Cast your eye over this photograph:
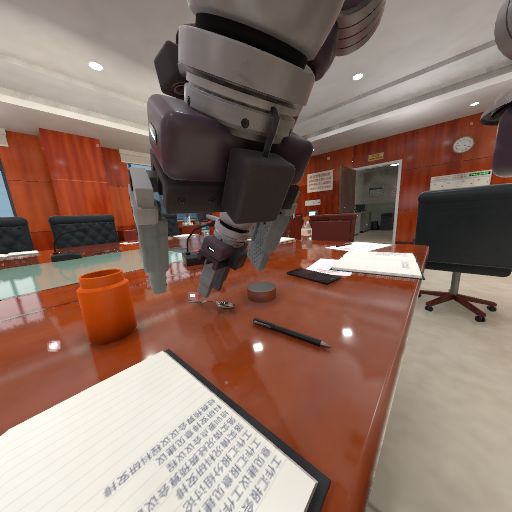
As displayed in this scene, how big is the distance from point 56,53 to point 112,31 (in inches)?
34.53

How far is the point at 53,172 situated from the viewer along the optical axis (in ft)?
11.579

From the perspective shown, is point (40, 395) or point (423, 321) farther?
point (423, 321)

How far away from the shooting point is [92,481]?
0.473ft

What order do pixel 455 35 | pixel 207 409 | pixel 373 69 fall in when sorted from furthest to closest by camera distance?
pixel 373 69 > pixel 455 35 > pixel 207 409

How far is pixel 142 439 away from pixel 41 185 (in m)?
5.545

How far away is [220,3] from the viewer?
0.238ft

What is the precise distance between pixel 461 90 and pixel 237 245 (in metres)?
4.917

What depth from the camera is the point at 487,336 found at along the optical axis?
1439mm

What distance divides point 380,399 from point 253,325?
0.672 ft

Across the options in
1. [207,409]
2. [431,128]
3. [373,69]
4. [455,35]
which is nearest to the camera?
[207,409]

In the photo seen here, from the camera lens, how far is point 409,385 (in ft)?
3.543

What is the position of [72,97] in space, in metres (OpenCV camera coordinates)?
(-2.886, -2.492, 3.106)

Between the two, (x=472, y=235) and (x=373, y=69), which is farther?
(x=373, y=69)

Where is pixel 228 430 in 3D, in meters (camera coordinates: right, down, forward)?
(-0.025, 0.156, 0.177)

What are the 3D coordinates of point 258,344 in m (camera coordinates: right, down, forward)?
(0.004, 0.137, 0.306)

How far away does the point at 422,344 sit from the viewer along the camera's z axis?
139.4 centimetres

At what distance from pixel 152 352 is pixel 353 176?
608.2 cm

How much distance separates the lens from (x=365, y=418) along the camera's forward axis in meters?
0.189

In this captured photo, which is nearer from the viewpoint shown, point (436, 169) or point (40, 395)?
point (40, 395)

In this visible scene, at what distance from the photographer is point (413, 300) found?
1.397 feet

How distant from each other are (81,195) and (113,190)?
819 millimetres

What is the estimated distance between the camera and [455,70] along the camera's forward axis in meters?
2.982
